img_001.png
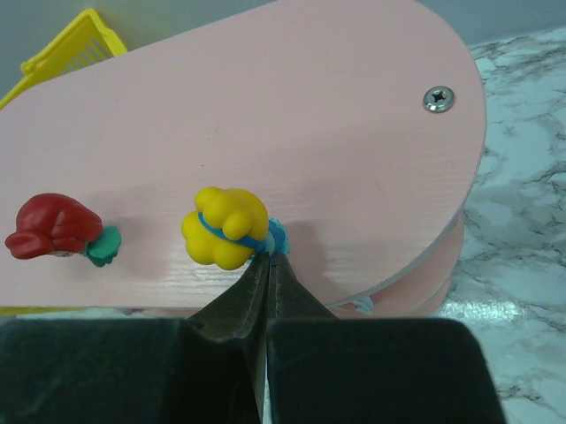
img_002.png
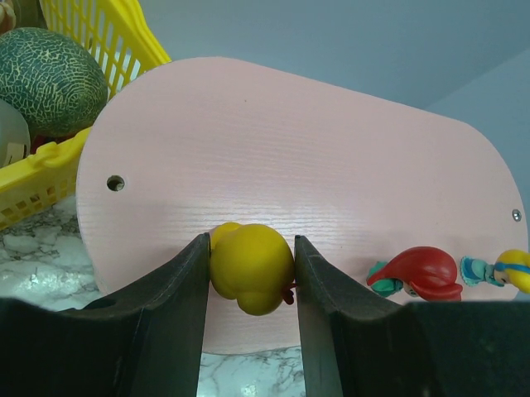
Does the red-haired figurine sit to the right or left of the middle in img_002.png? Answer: Right
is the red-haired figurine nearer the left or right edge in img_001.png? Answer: Left
